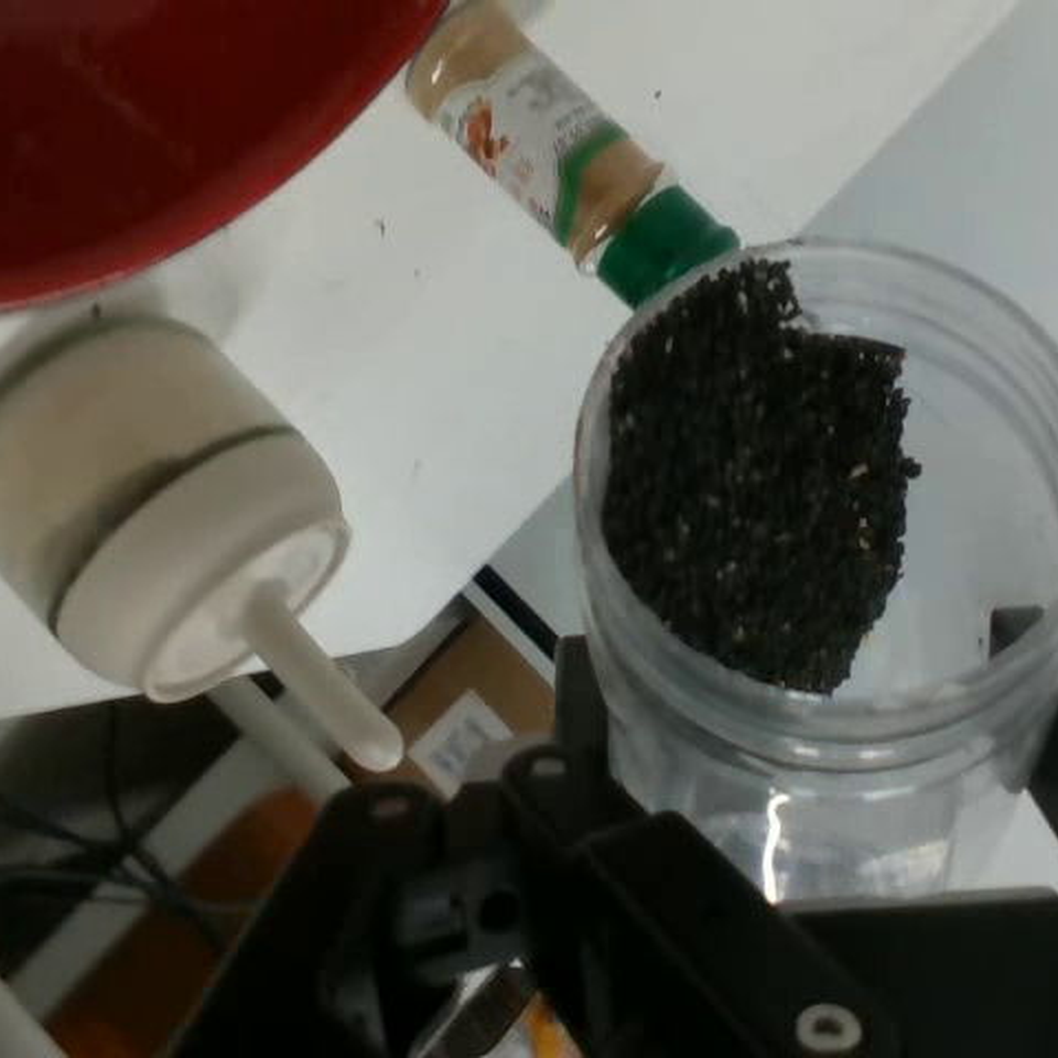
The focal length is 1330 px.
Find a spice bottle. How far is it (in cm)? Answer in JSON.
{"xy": [631, 230], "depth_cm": 35.2}
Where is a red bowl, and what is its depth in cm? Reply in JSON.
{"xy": [73, 142], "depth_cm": 22.9}
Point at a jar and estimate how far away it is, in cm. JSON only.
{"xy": [878, 787], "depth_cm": 15.5}
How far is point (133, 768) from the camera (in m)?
1.467
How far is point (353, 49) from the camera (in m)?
0.244
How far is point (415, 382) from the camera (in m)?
0.552
